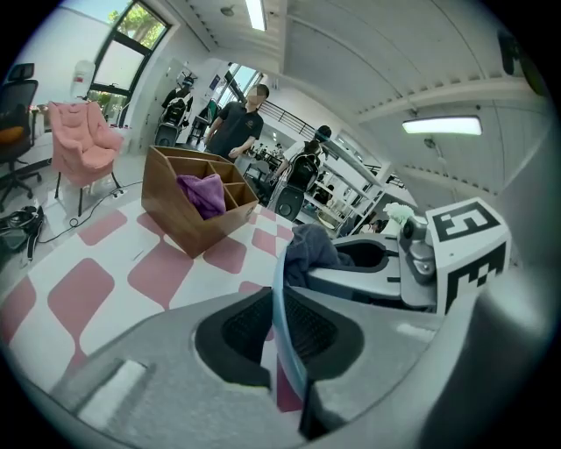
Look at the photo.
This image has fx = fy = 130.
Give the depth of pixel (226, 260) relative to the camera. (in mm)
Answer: About 218 mm.
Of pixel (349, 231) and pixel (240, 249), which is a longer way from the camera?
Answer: Pixel (349, 231).
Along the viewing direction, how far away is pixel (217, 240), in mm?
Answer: About 235 mm.
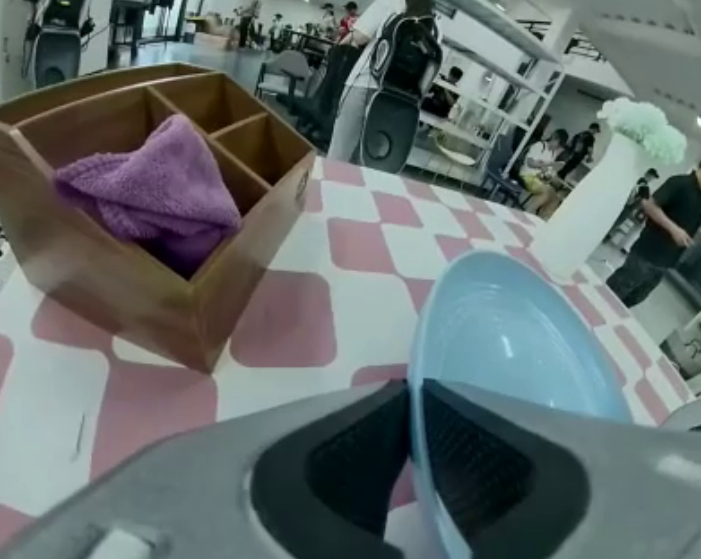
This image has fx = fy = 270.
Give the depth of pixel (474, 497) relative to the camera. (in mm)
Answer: About 73 mm.
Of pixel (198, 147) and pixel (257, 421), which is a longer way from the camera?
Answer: Pixel (198, 147).
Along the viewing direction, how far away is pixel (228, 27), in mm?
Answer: About 3531 mm.
